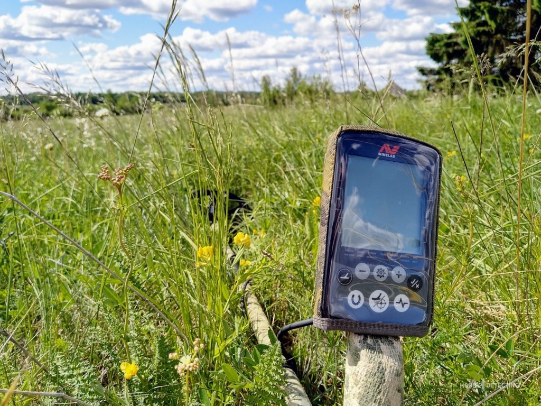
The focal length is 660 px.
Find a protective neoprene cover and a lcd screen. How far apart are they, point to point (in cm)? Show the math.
Protective neoprene cover: at (364, 263), depth ~ 51.4 cm
Lcd screen: at (383, 205), depth ~ 51.9 cm
Offset in the image plane ~ 4.8 cm
Depth offset = 51.9 - 51.4 = 0.5 cm
Total distance = sqrt(offset in the image plane**2 + depth offset**2) = sqrt(4.8**2 + 0.5**2) = 4.8 cm
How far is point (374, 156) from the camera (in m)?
0.521
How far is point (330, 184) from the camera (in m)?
0.512
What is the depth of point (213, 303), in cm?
62.9
